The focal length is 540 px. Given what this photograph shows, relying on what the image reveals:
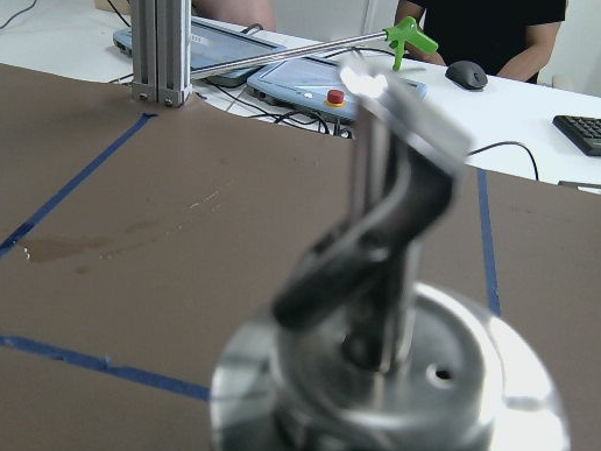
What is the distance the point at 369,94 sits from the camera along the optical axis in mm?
132

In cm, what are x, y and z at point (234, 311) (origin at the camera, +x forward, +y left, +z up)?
(41.1, 5.0, -6.6)

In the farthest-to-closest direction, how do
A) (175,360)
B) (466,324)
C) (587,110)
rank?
1. (587,110)
2. (175,360)
3. (466,324)

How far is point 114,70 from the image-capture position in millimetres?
1011

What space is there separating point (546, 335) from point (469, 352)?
0.319 meters

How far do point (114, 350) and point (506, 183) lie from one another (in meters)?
0.472

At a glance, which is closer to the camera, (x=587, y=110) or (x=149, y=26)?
(x=149, y=26)

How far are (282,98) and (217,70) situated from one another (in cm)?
13.7

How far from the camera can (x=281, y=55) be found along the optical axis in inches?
40.28

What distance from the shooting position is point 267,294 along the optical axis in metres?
0.431

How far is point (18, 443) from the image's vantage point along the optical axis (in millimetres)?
306

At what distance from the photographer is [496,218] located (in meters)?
0.567

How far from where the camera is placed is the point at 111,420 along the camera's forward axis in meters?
0.326

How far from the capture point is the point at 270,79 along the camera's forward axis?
0.979m

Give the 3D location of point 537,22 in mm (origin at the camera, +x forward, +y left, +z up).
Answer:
(1571, -697, 596)

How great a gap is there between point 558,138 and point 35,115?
88.2 cm

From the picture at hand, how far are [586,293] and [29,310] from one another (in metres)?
0.462

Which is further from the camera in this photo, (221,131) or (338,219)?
(221,131)

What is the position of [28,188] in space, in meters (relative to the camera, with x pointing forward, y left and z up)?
(0.503, 0.253, 0.035)

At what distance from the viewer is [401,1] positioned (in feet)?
5.783

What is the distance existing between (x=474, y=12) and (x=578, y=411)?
4.938ft

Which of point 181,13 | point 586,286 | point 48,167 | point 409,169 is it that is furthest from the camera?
point 181,13

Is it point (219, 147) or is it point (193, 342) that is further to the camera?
point (219, 147)
